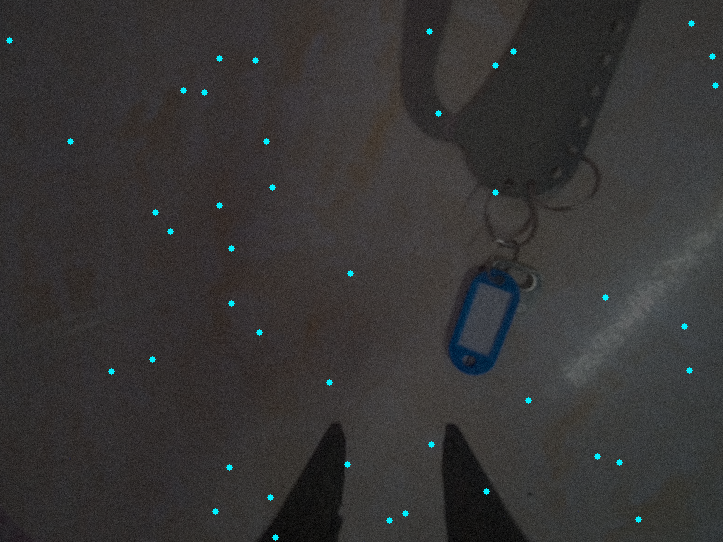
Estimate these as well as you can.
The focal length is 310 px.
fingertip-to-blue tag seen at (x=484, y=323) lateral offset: Right by 4.4 cm
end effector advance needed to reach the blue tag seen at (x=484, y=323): 5.4 cm
